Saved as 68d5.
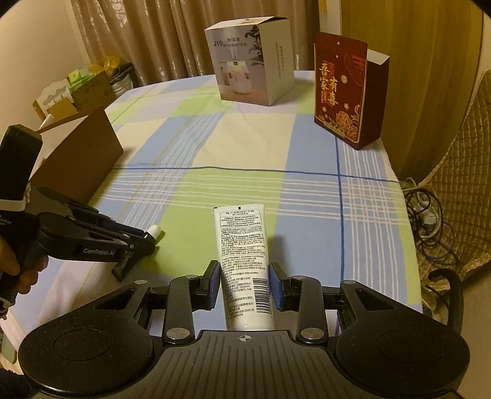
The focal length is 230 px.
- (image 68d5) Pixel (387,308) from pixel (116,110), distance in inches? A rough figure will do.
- 32 inches
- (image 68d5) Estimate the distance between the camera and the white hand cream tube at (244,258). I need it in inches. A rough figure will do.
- 6 inches
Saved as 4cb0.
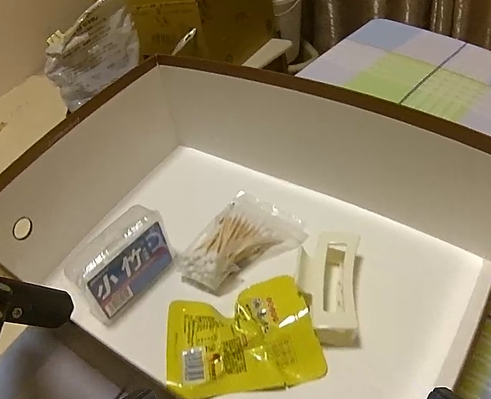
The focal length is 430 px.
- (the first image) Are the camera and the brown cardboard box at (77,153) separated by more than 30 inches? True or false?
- False
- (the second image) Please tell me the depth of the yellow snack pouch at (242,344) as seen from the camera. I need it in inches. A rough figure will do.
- 11 inches
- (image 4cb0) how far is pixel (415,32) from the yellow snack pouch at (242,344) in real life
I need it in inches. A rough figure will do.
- 23 inches
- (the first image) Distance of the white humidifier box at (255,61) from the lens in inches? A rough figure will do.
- 15 inches
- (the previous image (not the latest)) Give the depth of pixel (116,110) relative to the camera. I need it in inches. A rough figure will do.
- 24 inches
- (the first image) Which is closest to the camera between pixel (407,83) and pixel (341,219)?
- Pixel (341,219)
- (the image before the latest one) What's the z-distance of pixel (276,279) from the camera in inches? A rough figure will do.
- 4 inches
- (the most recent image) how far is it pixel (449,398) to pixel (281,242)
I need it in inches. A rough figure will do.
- 10 inches
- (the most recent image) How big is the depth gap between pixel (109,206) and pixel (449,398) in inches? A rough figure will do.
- 13 inches
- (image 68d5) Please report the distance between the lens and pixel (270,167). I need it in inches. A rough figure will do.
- 13 inches
